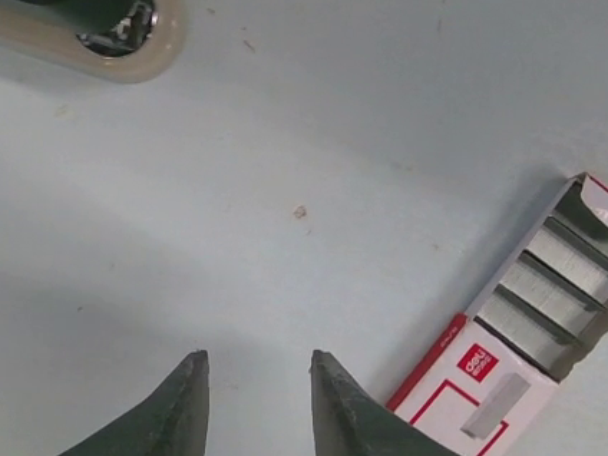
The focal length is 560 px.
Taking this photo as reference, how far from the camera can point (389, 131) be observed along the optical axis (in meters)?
0.187

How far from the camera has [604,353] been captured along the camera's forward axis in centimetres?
19.5

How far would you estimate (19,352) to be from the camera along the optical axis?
0.630ft

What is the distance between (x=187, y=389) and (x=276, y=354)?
3.40 inches

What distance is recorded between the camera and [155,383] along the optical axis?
0.194m

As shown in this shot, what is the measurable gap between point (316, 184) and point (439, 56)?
2.19 inches

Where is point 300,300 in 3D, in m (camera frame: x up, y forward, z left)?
(-0.025, 0.192, 0.001)

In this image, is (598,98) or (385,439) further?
(598,98)

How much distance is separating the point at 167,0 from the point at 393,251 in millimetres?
108

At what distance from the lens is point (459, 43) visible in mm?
185

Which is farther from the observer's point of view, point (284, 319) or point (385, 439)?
point (284, 319)

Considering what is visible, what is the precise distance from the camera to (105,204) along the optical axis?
0.188 m

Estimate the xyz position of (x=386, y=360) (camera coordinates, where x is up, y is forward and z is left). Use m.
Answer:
(-0.046, 0.194, -0.028)

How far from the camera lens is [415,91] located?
0.186 metres

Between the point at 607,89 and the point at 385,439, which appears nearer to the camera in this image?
the point at 385,439

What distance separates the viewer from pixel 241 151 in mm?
187

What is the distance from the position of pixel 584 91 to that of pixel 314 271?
10.3 cm

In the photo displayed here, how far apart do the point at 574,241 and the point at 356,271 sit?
0.070 m

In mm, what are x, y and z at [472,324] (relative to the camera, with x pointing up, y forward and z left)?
(-32, 186, -55)

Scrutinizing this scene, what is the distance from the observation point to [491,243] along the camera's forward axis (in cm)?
19.1

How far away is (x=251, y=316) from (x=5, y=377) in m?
0.094
